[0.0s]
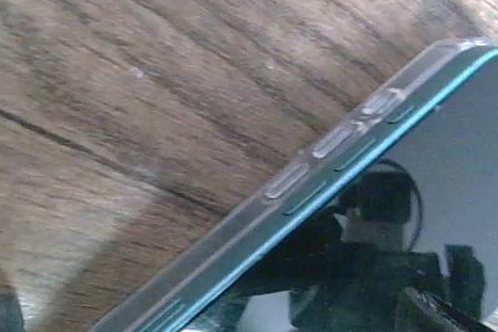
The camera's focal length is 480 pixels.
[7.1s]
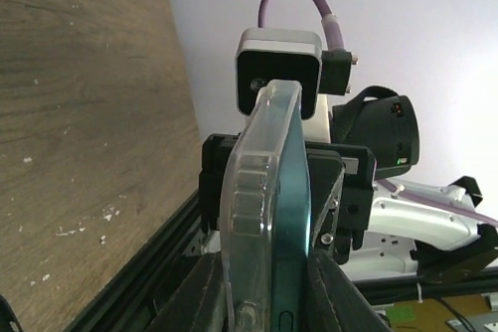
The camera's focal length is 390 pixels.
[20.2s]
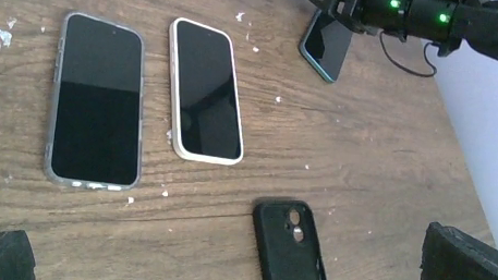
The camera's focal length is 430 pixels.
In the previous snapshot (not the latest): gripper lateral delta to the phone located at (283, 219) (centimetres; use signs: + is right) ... +0.4
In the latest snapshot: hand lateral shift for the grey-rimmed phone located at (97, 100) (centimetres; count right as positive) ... -10.5
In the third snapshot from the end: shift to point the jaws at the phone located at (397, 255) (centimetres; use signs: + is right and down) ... (+4.5, -0.1)
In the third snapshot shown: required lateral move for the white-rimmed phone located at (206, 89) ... left
